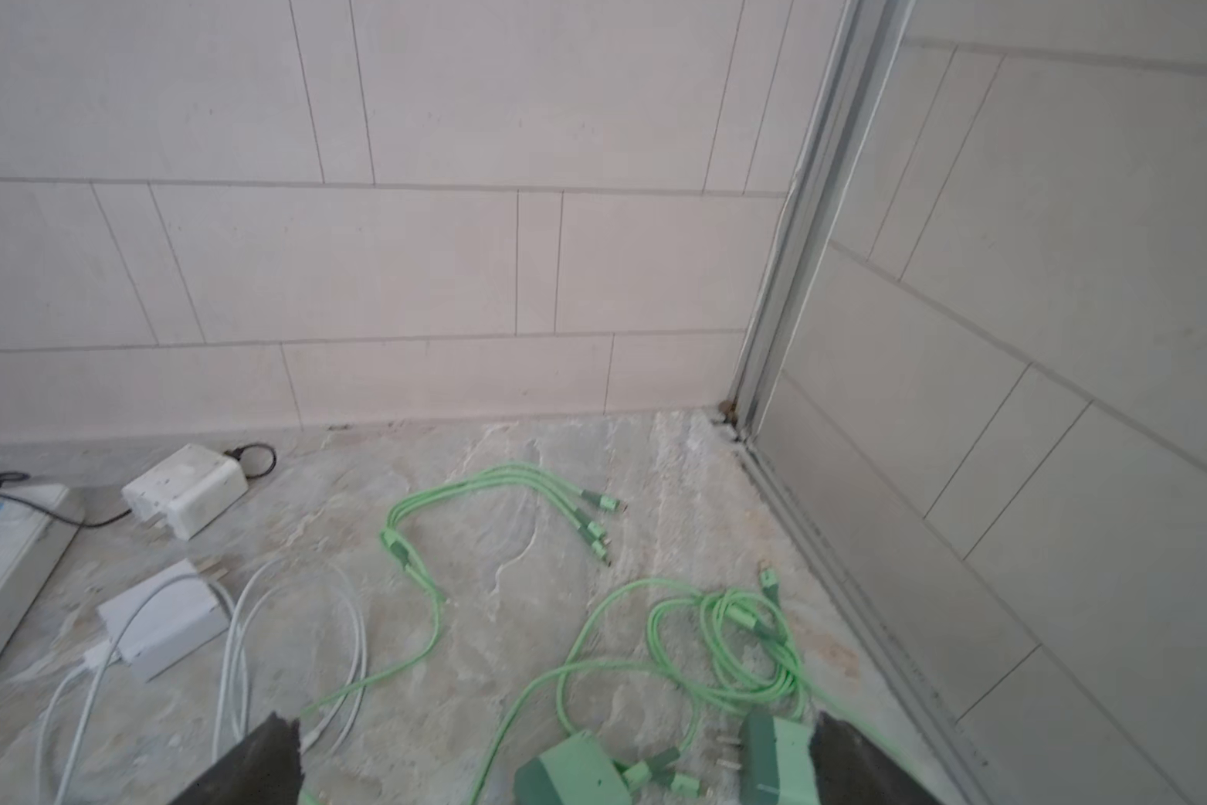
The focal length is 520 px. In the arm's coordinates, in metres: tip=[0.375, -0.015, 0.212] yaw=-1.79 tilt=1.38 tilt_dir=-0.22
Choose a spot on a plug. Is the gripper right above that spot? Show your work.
Plug: pixel (776, 773)
Where the gripper would land: below the image
Gap right in the image: about 0.121 m
Gap up in the image: about 0.072 m
Image right, in the arm's axes = (cos(yaw), sin(yaw)) = (cos(-1.79), sin(-1.79)) = (-0.217, -0.976)
Image up, in the arm's axes = (-sin(yaw), cos(yaw)) = (0.976, -0.217)
Move = gap right * image right + gap up * image up = 0.121 * (-0.217, -0.976) + 0.072 * (0.976, -0.217) = (0.044, -0.134) m
New position = tip + move = (0.375, -0.015) + (0.044, -0.134) = (0.419, -0.149) m
Distance to move = sqrt(0.044^2 + (-0.134)^2) = 0.141 m
Lined up (within 0.02 m)? 0.141 >= 0.02, so no
